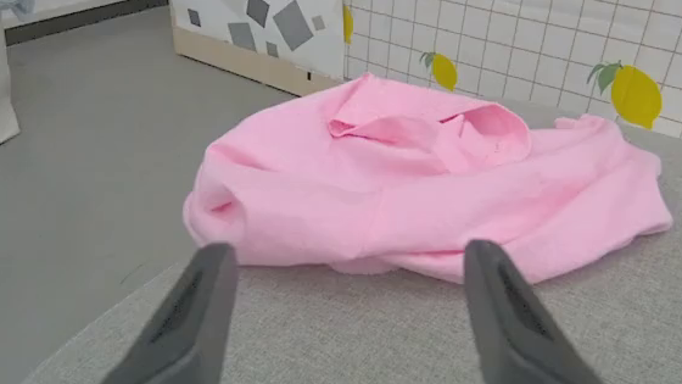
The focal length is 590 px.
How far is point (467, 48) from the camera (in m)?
1.06
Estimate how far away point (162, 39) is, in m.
1.71
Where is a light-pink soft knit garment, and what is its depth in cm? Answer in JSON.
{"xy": [391, 195], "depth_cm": 29.6}
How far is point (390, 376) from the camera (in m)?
0.26
